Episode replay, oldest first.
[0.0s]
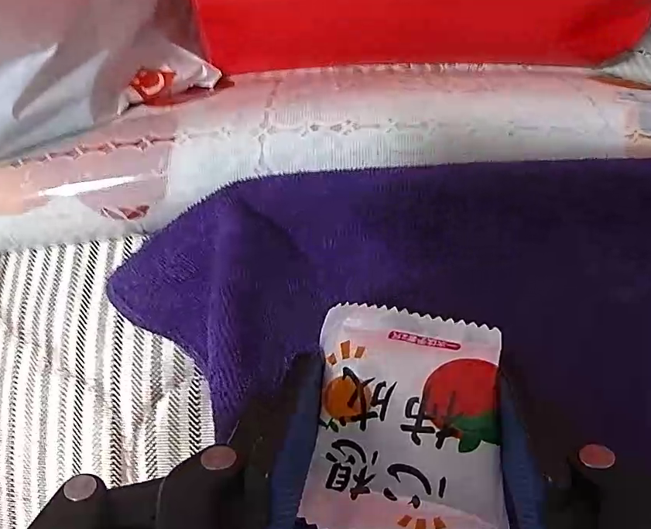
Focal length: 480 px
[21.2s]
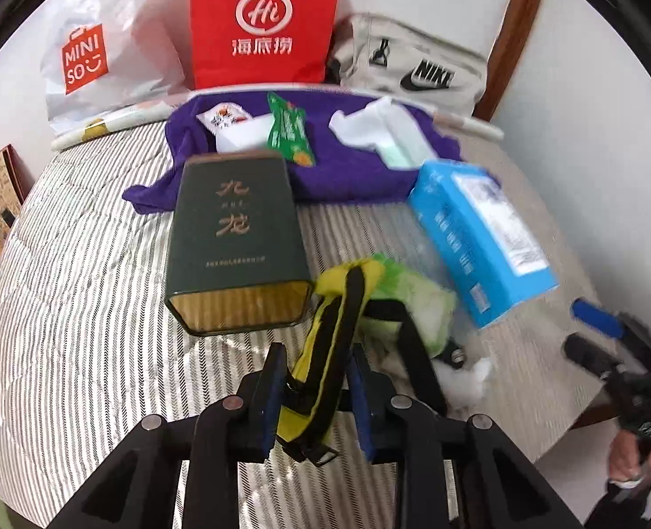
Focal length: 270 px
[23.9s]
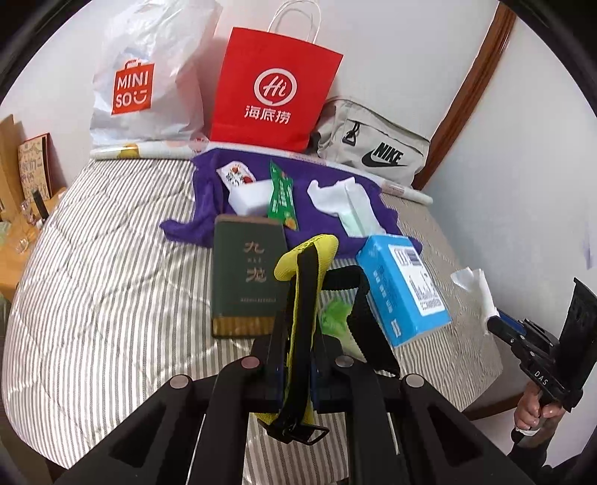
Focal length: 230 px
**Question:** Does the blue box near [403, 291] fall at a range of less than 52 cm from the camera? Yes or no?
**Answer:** Yes.

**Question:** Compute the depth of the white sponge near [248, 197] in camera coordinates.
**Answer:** 31.1 cm.

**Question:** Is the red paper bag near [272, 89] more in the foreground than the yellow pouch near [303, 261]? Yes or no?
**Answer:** No.

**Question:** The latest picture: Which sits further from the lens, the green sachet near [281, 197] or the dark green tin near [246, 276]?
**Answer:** The green sachet.

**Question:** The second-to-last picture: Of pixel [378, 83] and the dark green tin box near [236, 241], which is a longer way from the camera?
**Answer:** Pixel [378, 83].

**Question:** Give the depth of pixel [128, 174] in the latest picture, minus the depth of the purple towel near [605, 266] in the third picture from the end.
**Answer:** 16.3 cm.

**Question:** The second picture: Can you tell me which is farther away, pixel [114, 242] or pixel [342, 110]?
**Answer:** Pixel [342, 110].

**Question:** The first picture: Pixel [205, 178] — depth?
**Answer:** 14.5 cm.

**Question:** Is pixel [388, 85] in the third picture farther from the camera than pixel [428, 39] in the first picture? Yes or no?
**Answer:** Yes.

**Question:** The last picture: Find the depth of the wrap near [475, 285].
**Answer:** 18.8 cm.

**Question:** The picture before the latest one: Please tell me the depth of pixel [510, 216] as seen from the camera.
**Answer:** 21.9 cm.

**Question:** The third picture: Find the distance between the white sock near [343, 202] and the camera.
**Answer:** 38.8 cm.

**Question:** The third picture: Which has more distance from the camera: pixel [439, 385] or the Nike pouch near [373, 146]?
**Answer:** The Nike pouch near [373, 146].

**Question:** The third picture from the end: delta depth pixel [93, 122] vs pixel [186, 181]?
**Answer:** 2.2 cm.

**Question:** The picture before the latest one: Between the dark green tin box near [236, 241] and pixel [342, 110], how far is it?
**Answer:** 32.1 cm.

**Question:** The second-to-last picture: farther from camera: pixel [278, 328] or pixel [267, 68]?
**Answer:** Pixel [267, 68].

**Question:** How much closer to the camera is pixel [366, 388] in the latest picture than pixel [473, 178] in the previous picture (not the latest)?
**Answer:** 17.5 cm.

